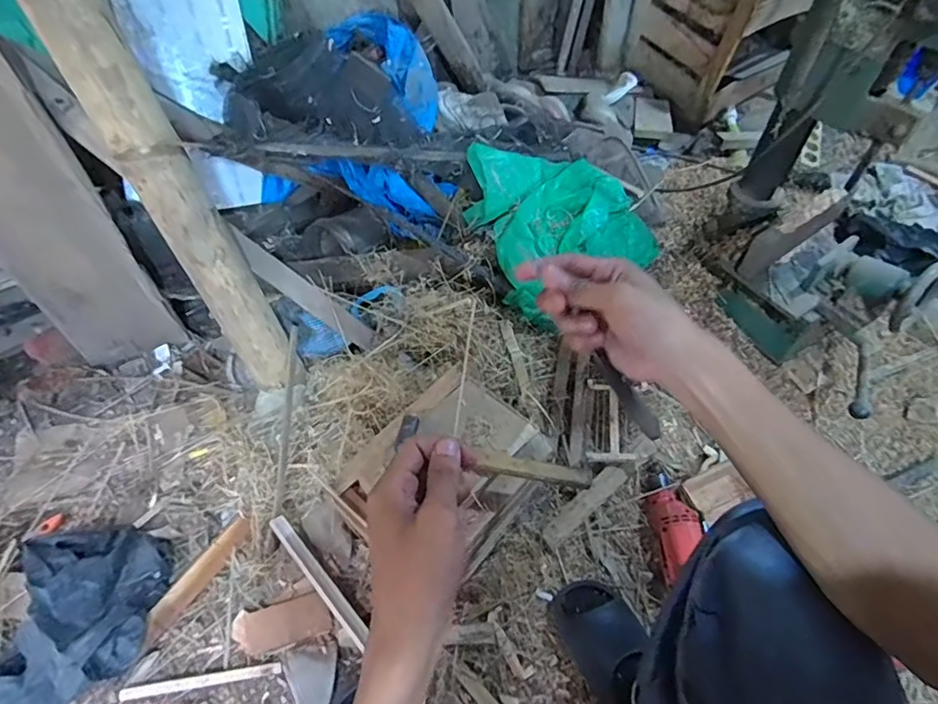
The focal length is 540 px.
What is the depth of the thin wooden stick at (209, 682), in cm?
71.5
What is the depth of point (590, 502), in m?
0.852
